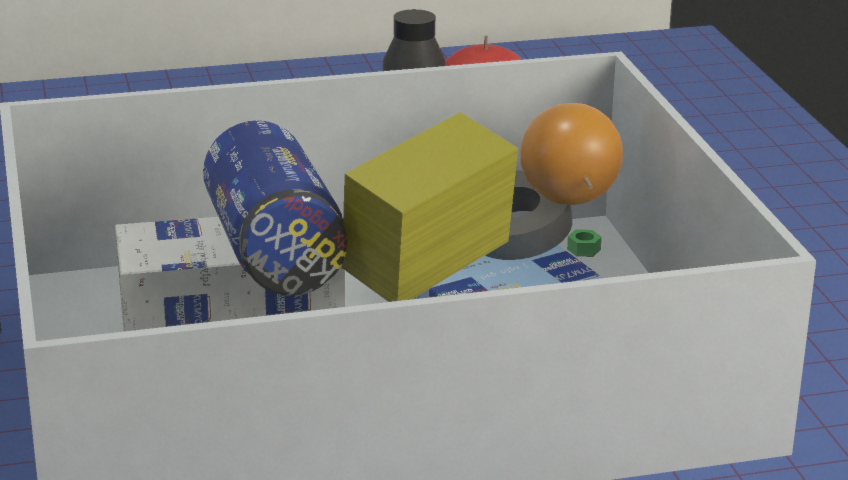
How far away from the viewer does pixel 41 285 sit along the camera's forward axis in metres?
1.139

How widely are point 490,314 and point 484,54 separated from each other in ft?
1.498

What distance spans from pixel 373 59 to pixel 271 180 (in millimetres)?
552

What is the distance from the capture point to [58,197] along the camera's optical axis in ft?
3.712

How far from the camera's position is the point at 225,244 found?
1.041 m

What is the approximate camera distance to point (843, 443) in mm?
995

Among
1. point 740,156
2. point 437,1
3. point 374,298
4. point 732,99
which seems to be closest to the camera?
point 374,298

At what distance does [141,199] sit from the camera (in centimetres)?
114.6

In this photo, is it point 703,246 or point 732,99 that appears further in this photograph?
point 732,99

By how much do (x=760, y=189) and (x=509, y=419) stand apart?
42.3cm

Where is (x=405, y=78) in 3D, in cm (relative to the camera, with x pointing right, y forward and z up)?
(-1.2, 115.2, 10.3)

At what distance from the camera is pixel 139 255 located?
102.8 centimetres

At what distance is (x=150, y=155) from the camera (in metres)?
1.134

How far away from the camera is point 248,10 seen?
1.598 meters

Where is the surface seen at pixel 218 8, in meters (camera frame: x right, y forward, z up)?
(-0.181, 1.591, 0.204)

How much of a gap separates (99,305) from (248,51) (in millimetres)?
542

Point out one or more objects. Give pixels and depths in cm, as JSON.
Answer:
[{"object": "jar", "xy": [274, 208], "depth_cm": 93.5}]

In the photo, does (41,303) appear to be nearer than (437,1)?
Yes
